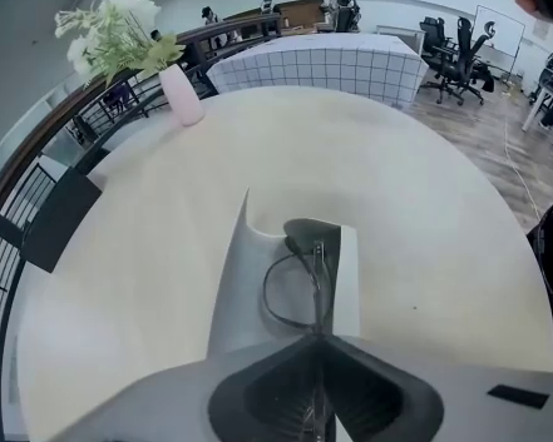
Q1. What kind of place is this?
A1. It looks like an indoor office or workspace.

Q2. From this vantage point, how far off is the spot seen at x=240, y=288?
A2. 15.8 centimeters.

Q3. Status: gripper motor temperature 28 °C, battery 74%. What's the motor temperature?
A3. The gripper motor temperature is 28 °C.

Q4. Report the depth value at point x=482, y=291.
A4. 9.5 centimeters.

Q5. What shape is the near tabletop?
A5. The near tabletop is rounded.

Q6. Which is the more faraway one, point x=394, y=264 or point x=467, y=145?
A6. Point x=467, y=145.

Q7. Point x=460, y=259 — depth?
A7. 11.6 centimeters.

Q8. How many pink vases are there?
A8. There is one pink vase.

